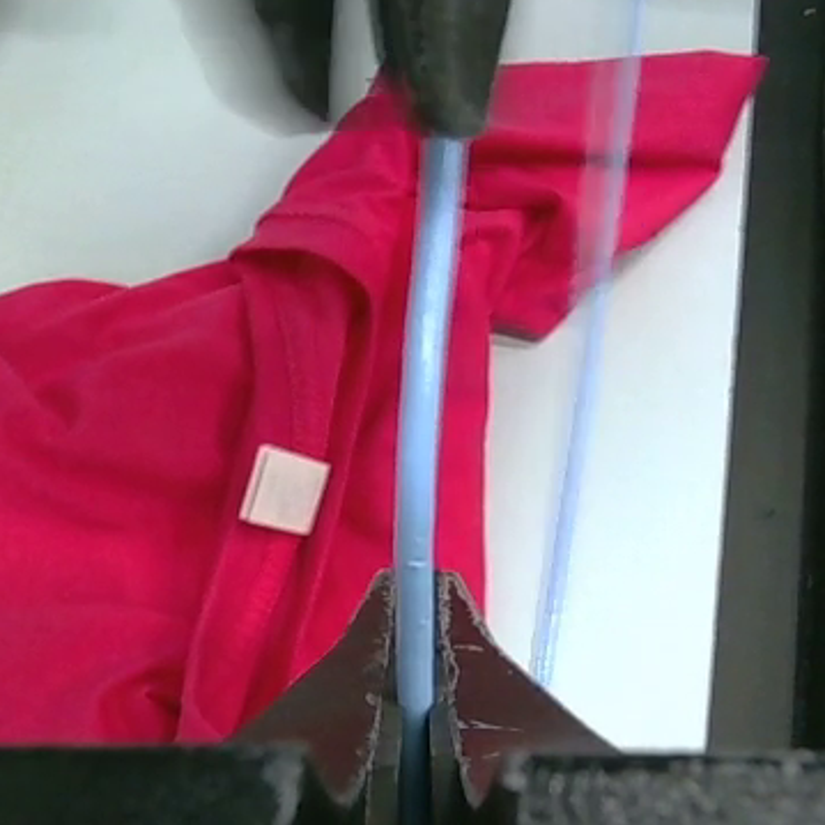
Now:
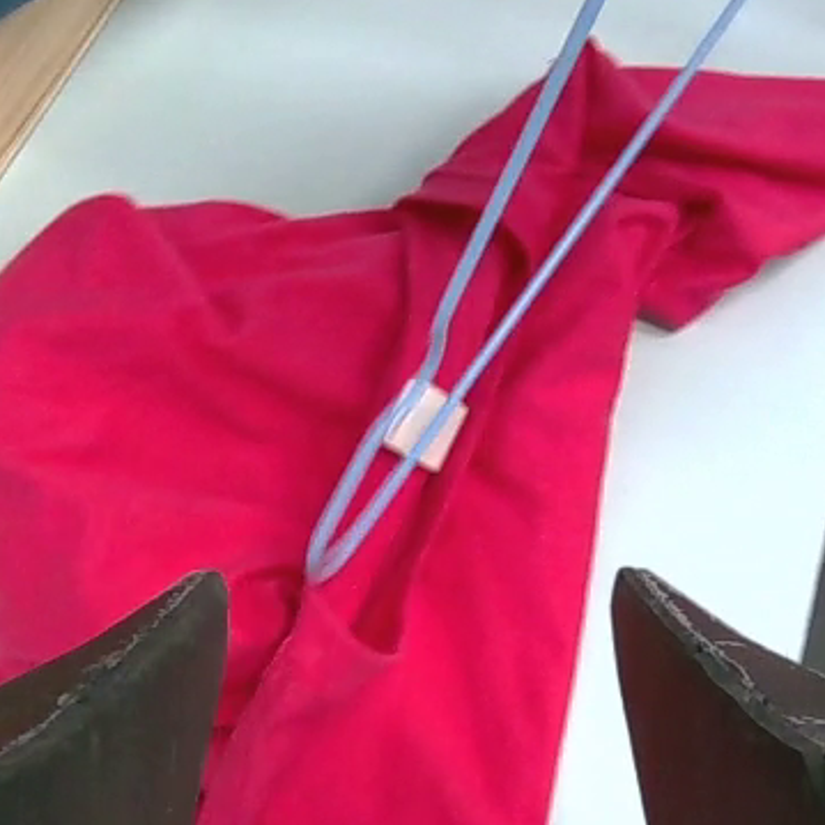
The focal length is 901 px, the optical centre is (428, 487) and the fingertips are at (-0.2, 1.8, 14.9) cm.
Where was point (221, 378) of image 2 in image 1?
[65, 476]
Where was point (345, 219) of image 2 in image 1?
[181, 279]
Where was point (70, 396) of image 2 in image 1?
out of view
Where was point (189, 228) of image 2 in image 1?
[10, 320]
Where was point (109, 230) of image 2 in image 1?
out of view
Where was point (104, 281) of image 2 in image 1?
out of view
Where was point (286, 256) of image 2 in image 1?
[119, 331]
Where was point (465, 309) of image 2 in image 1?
[312, 359]
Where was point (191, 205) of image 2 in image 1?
[13, 293]
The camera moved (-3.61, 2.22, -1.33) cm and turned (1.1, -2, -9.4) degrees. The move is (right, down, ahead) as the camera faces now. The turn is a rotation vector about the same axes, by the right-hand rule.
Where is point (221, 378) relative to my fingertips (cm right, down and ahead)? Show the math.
Same point in image 1: (65, 476)
Lens distortion: small
With the camera's turn undone = (65, 476) rotated by (-1.1, 2, 9.4) degrees = (106, 437)
Disparity in x = 106 - 221 = -115 px
Pixels from centre = 106 - 428 = -322 px
Depth = (focal length × move right - pixels from centre × move ahead) / disparity = (901 × (-3.61) - (-322) × (-1.33)) / (-115) = (-3252.61 - 428.26) / (-115) = -3680.87 / (-115) = 32.0 cm
Right of the camera = (x - centre x) × depth / focal length = (221 - 428) × 32.0 / 901 = -7.4 cm
Down from the camera = (y - centre y) × depth / focal length = (378 - 487) × 32.0 / 901 = -3.9 cm
Offset = (right, down, depth) - fingertips = (-7.4, -3.9, 32.0) - (-0.2, 1.8, 14.9) = (-7.2, -5.7, 17.1) cm
Between the fingers? no
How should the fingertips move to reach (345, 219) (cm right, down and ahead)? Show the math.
Same point in image 1: (181, 279)
Lens distortion: small
With the camera's turn undone = (181, 279) rotated by (-1.1, 2, 9.4) degrees = (251, 264)
Disparity in x = 251 - 345 = -94 px
Pixels from centre = 251 - 428 = -177 px
Depth = (focal length × move right - pixels from centre × move ahead) / disparity = (901 × (-3.61) - (-177) × (-1.33)) / (-94) = (-3252.61 - 235.41) / (-94) = -3488.02 / (-94) = 37.1 cm
Right of the camera = (x - centre x) × depth / focal length = (345 - 428) × 37.1 / 901 = -3.4 cm
Down from the camera = (y - centre y) × depth / focal length = (219 - 487) × 37.1 / 901 = -11.0 cm
Offset = (right, down, depth) - fingertips = (-3.4, -11.0, 37.1) - (-0.2, 1.8, 14.9) = (-3.2, -12.8, 22.2) cm
Between the fingers? no
